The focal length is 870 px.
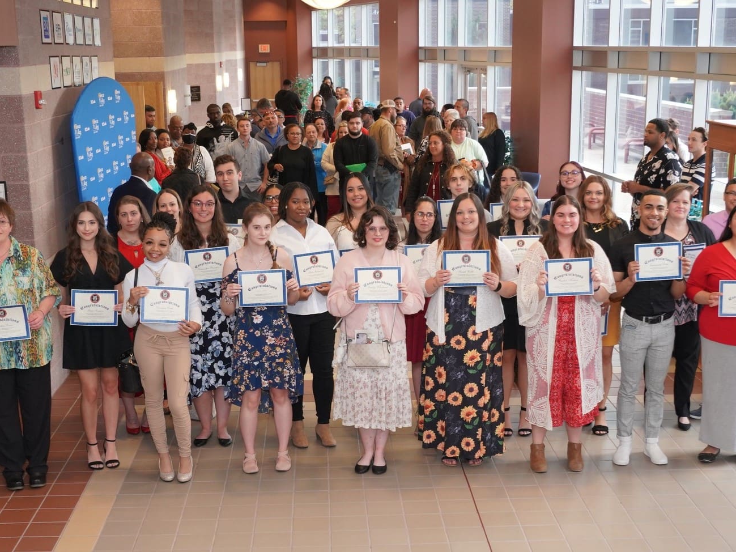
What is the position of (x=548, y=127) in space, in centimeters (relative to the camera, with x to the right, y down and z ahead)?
(258, -212, 1252)

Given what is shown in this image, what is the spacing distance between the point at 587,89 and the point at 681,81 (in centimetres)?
270

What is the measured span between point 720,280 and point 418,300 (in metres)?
1.76

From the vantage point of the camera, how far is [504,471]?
5.36 metres

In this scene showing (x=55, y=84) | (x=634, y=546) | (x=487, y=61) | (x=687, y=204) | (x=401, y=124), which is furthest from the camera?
(x=487, y=61)

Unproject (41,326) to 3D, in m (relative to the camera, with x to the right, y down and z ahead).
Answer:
(-1.89, 0.29, 5.07)

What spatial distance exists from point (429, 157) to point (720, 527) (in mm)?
4319

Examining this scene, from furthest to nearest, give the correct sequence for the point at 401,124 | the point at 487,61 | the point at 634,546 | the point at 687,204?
the point at 487,61, the point at 401,124, the point at 687,204, the point at 634,546

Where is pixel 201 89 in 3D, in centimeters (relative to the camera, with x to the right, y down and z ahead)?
(-369, -414, 1941)

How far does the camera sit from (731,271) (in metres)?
5.15

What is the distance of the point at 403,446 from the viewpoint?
5.74 metres

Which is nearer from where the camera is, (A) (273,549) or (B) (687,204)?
(A) (273,549)

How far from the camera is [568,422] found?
5181mm

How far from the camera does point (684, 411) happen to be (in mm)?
5965

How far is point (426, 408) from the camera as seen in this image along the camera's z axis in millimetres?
5334

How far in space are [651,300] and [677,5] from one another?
19.3 ft

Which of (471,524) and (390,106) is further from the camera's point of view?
(390,106)

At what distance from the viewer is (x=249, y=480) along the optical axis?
530 centimetres

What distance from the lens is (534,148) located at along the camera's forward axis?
12.8 meters

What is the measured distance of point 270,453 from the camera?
5683mm

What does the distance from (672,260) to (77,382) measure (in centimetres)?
461

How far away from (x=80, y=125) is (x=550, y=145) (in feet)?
24.1

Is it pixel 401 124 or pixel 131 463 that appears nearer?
pixel 131 463
